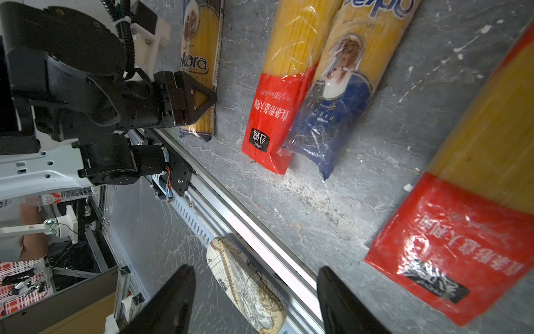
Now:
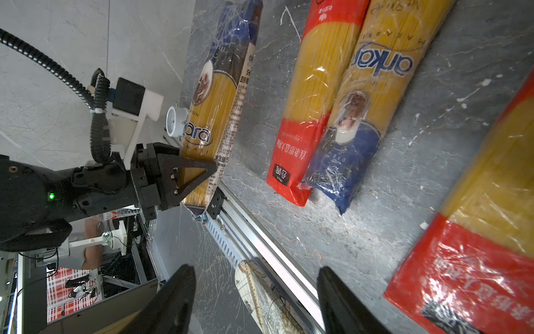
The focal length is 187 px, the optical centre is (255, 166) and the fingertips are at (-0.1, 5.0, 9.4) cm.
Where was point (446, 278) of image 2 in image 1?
[432, 237]
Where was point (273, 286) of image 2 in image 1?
[249, 261]
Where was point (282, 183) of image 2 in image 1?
[261, 149]
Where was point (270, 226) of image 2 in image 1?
[245, 199]
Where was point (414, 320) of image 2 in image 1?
[394, 280]
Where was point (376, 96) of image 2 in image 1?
[372, 42]
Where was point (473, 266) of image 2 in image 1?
[459, 223]
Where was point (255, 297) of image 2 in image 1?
[229, 274]
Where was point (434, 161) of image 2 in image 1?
[424, 118]
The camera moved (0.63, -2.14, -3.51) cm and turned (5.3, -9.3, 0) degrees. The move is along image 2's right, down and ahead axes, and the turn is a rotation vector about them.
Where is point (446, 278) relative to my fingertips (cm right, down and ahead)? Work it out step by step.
Match in image 1: (432, 237)
Lens distortion: small
Corrected for the turn = (432, 237) rotated by (-5.3, 9.3, 0) degrees = (512, 275)
Parallax in x = 512 − 446 = 66 px
Pixels from centre = 512 − 255 = 257 px
Depth = (focal length × move right − pixels from centre × move ahead) ÷ parallax = (187 × 0.63 − 257 × (-3.51)) ÷ 66 = (117.81 − (-902.07)) ÷ 66 = 1019.88 ÷ 66 = 15.5 cm
Right of the camera ≈ 15.9 cm
Down from the camera ≈ 8.6 cm
From the fingertips = (right, down, depth) − fingertips = (15.9, 8.6, 15.5) − (-0.1, 5.0, 9.4) = (16.0, 3.6, 6.1) cm
If I closed now, would that point be between the fingertips? no
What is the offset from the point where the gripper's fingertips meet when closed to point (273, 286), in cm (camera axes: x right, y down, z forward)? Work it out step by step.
Match in image 1: (249, 261)
Lens distortion: small
Corrected for the turn = (249, 261) rotated by (-5.3, 9.3, 0) degrees = (280, 285)
Parallax in x = 280 − 273 = 7 px, too small to triangulate
Depth by eye ≈ 32.1 cm
Right of the camera ≈ 3.1 cm
Down from the camera ≈ 19.2 cm
From the fingertips = (right, down, depth) − fingertips = (3.1, 19.2, 32.1) − (-0.1, 5.0, 9.4) = (3.2, 14.2, 22.7) cm
If I closed now, would that point be between the fingertips? no
